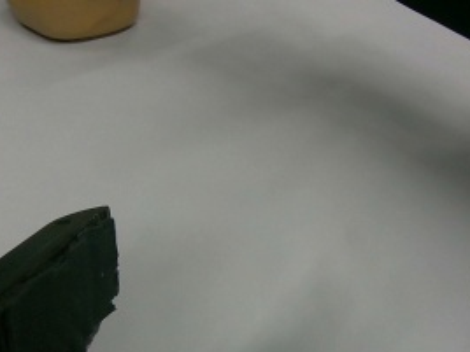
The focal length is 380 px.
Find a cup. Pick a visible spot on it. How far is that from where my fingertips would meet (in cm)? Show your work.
Where the fingertips would meet: at (297, 232), depth ≈ 11.2 cm
Cup: at (74, 18), depth ≈ 22.8 cm
Ahead = object depth − fingertip depth = 22.8 − 11.2 = 11.6 cm
Right of the fingertips ≈ -12.4 cm
Down from the fingertips ≈ -12.3 cm
Distance = √(ahead² + right² + down²) = √(11.6² + (-12.4)² + (-12.3)²) = 21.0 cm
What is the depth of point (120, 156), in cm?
19.0
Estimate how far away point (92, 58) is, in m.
0.236
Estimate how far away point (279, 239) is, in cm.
18.3
